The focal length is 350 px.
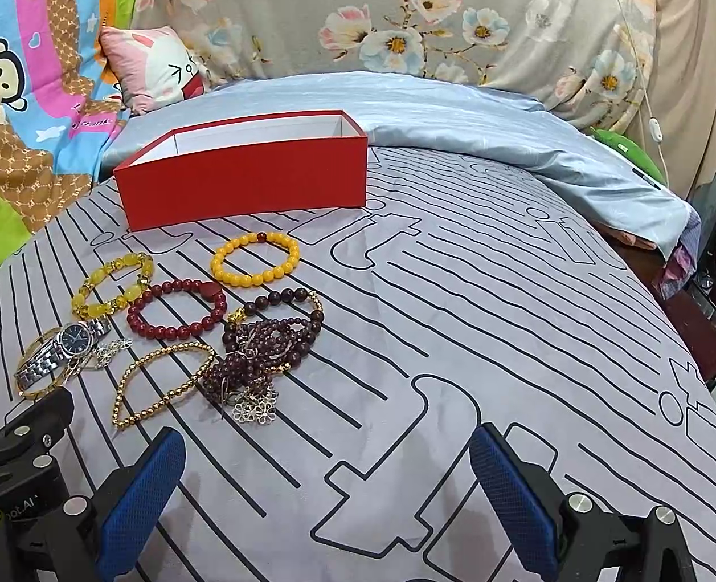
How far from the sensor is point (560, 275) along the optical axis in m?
0.243

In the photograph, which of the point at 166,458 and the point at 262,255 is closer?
the point at 166,458

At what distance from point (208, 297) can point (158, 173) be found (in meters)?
0.141

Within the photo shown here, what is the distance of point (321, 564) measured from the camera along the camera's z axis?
0.094 m

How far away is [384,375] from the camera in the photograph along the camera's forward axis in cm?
16.6

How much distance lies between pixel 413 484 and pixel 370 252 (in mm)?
167

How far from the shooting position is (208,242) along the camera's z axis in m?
0.261

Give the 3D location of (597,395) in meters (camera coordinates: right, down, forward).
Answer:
(0.133, 0.052, 0.155)

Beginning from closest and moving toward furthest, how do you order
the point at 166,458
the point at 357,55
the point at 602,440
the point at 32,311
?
the point at 166,458 → the point at 602,440 → the point at 32,311 → the point at 357,55

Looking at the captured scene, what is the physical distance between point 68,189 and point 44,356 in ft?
1.421

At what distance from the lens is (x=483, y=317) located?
0.202 m

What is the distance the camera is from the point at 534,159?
48.9 cm

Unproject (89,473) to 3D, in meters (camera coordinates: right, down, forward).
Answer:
(-0.119, 0.078, 0.107)

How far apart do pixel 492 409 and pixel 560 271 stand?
6.08 inches

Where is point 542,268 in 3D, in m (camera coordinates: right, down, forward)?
(0.144, -0.021, 0.249)

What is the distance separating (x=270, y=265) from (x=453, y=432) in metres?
0.161

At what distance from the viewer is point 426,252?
0.256 metres

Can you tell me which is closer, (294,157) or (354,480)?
(354,480)

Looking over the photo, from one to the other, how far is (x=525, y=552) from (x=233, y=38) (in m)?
1.387

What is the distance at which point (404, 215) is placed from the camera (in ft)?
0.998

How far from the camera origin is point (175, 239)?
0.267 m

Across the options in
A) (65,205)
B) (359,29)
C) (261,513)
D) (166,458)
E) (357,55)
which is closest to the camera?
(166,458)

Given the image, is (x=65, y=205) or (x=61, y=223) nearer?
(x=61, y=223)
